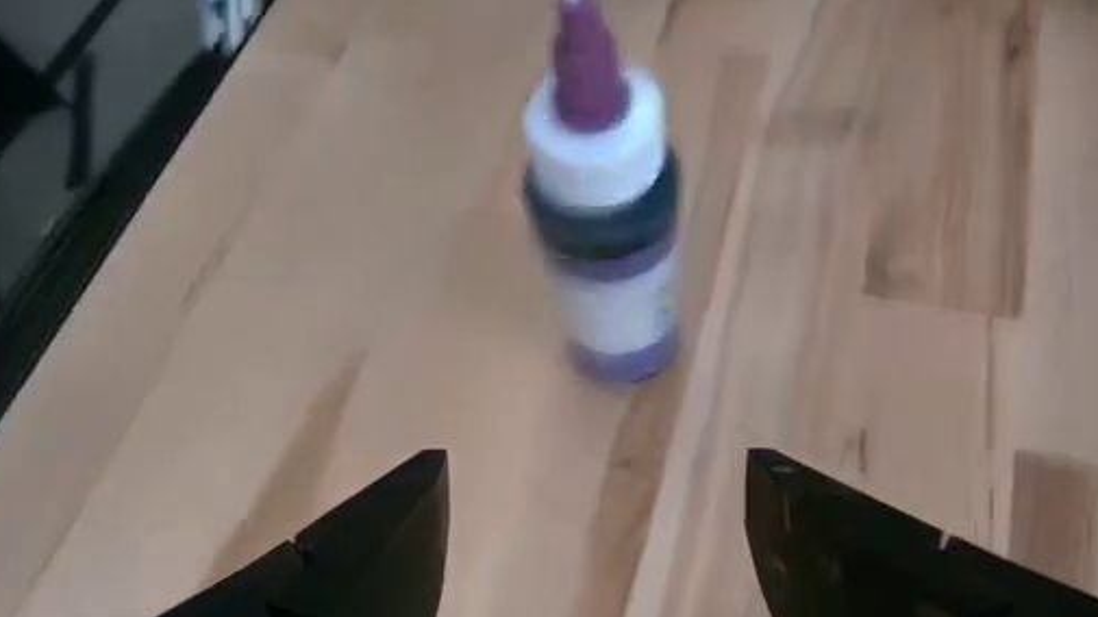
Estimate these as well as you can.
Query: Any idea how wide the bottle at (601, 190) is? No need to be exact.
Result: Somewhere near 32 millimeters.
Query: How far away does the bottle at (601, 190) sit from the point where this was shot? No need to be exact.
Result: 139 millimeters.
